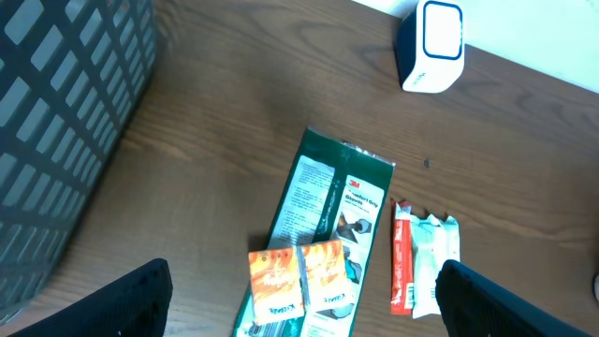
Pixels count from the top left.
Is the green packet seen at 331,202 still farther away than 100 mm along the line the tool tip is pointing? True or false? true
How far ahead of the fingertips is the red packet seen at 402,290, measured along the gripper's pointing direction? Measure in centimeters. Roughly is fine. 22 cm
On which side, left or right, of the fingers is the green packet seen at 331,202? right
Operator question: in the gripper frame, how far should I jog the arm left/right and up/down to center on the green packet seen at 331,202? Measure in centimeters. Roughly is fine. right: 4 cm, then down: 15 cm
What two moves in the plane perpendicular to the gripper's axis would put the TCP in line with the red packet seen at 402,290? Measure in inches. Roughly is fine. right: 5 in, then down: 10 in
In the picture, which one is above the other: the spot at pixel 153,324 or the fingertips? the fingertips
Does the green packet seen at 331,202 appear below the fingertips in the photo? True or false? false
